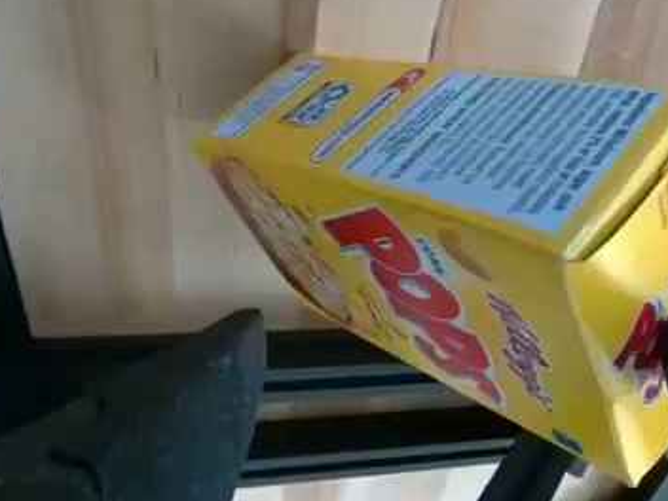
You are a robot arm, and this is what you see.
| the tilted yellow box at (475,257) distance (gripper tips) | 18 mm |
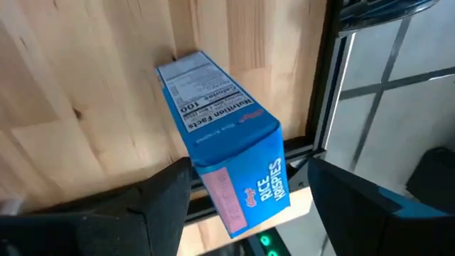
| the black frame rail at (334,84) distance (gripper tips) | 180 mm |
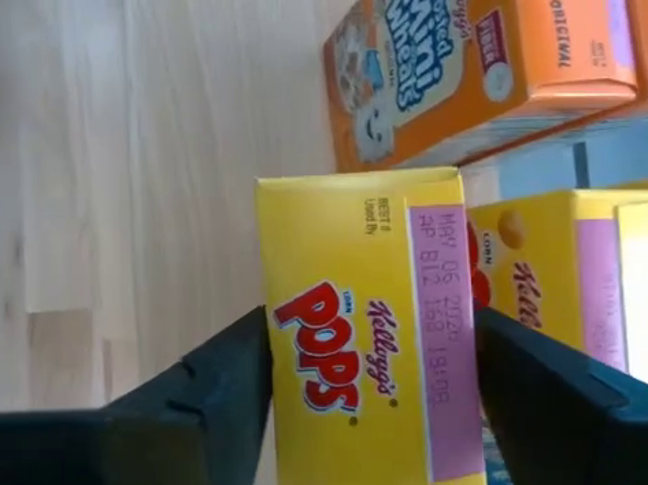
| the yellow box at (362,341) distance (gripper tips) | 24 mm |
